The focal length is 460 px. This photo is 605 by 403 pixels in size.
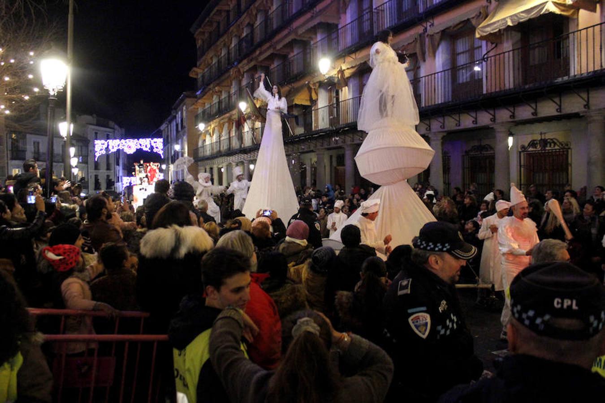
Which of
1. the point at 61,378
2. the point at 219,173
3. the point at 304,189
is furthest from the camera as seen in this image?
the point at 219,173

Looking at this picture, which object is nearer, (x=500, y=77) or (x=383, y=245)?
(x=383, y=245)

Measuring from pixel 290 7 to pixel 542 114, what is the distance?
19929 millimetres

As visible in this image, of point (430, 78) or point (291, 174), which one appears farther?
point (291, 174)

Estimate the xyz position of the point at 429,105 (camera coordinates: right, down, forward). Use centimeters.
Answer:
(465, -353, 1700)

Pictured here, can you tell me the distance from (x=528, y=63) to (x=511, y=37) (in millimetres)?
953

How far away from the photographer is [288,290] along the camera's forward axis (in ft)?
9.61

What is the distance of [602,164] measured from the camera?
12.0 m

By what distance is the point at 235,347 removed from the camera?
1.95m

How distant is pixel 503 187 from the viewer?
1430 centimetres

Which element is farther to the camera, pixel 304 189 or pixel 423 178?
pixel 304 189

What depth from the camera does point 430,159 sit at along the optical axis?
6.09 m

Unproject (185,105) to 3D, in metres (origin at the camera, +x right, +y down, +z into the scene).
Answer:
(-14.01, -11.44, 55.31)

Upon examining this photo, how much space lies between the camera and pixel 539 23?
1412 centimetres

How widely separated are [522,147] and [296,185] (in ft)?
47.1

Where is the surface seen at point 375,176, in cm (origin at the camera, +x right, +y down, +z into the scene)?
(95, -32, 602)

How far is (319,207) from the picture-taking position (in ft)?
52.1

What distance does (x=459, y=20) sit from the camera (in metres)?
15.9

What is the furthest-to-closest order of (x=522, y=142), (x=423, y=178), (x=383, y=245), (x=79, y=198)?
(x=423, y=178)
(x=522, y=142)
(x=79, y=198)
(x=383, y=245)

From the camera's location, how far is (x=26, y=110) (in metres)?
17.9

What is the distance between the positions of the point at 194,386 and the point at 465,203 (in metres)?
10.1

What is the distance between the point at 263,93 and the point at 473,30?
10.1m

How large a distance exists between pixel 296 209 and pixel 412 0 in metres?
12.7
